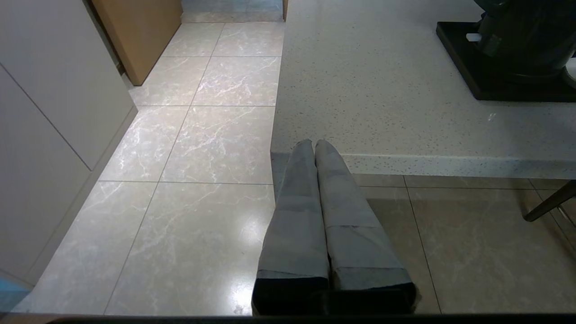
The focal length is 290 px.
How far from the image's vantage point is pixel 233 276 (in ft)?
3.640

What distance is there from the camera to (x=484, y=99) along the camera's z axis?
43.9 cm

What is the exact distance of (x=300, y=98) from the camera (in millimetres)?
450

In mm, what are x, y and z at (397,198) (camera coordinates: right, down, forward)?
(498, 141, 1320)

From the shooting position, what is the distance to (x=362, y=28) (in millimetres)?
605

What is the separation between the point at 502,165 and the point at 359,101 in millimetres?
208

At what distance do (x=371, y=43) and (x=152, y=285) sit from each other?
3.592 feet

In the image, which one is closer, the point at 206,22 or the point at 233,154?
the point at 233,154

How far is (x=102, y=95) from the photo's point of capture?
4.731 ft

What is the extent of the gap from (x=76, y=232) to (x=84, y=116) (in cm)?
51.8

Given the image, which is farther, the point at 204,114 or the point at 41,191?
the point at 204,114

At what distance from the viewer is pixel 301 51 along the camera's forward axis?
545 millimetres

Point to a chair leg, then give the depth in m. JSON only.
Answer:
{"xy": [549, 205], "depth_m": 1.114}

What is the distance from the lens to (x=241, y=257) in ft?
3.795

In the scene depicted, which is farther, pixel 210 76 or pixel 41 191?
pixel 210 76

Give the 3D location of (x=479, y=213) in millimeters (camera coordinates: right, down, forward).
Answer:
(833, 202, 1253)

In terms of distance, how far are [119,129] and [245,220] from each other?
2.998ft

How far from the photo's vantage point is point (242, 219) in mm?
1270
